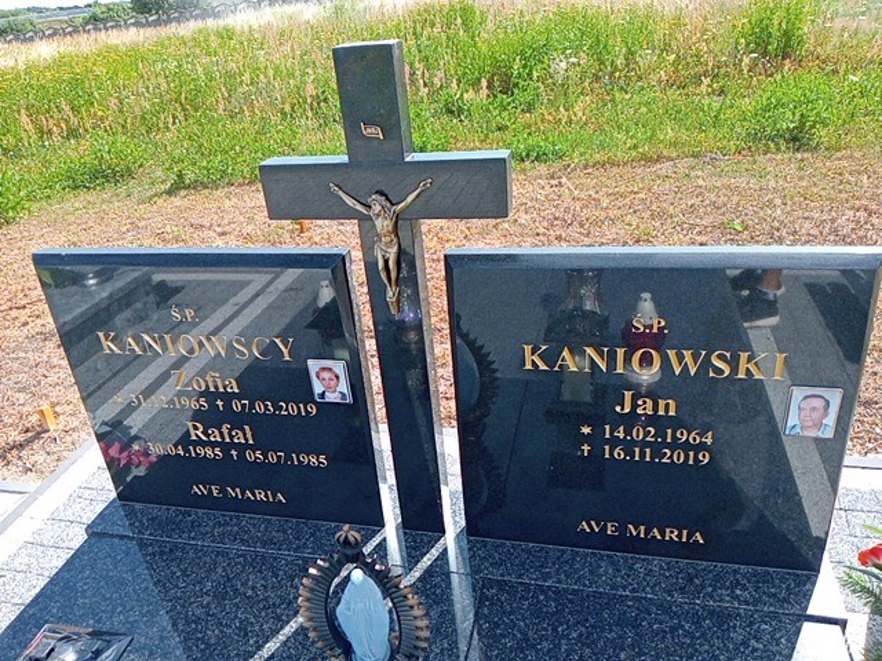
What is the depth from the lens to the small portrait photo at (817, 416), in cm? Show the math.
Edge pixels: (788, 412), (838, 412)
Actual size across the line of sight ~ 8.7 cm
Size in pixels = 838 - 788 = 50 px
Focal length ~ 710 px
Distance from the camera = focal length * actual size / size in pixels = 710 * 8.7 / 50 = 123.5 cm
